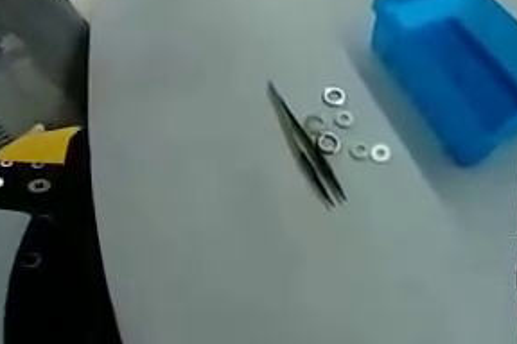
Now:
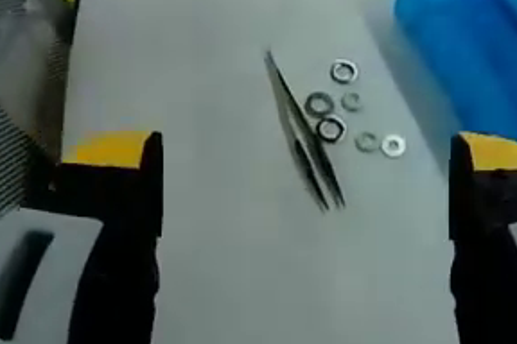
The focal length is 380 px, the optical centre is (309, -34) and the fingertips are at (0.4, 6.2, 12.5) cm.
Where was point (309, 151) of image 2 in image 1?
[314, 161]
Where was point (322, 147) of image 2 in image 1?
[323, 158]
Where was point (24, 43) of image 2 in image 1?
[44, 82]
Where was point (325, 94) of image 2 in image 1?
[320, 115]
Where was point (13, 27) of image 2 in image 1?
[33, 64]
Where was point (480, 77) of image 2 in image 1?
[447, 94]
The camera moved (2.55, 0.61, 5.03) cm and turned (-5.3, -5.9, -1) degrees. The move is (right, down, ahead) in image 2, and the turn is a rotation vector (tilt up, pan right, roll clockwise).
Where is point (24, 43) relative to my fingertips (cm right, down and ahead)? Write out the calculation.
In image 1: (44, 82)
Lens distortion: too large to triangulate
Depth ≈ 23.5 cm
Right of the camera ≈ -22.6 cm
Down from the camera ≈ 6.1 cm
From the fingertips = (right, down, depth) - fingertips = (-22.6, 6.1, 23.5) - (0.4, 6.2, 12.5) = (-23.0, -0.1, 11.0) cm
Would closing now pinch that exact spot? no
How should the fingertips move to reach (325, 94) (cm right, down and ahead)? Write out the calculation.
In image 1: (320, 115)
Lens distortion: small
With the camera's turn undone = (320, 115) rotated by (5.3, 5.9, 1) degrees = (356, 77)
Parallax in x = 356 - 325 = 31 px
Pixels from centre = 356 - 309 = 47 px
Depth = (focal length × move right - pixels from centre × move ahead) / parallax = (380 × 2.55 - 47 × 5.03) / 31 = (969 - 236.41) / 31 = 732.59 / 31 = 23.6 cm
Right of the camera ≈ 1.1 cm
Down from the camera ≈ 8.2 cm
From the fingertips = (right, down, depth) - fingertips = (1.1, 8.2, 23.6) - (0.4, 6.2, 12.5) = (0.7, 2.0, 11.1) cm
Would closing now pinch that exact spot? no
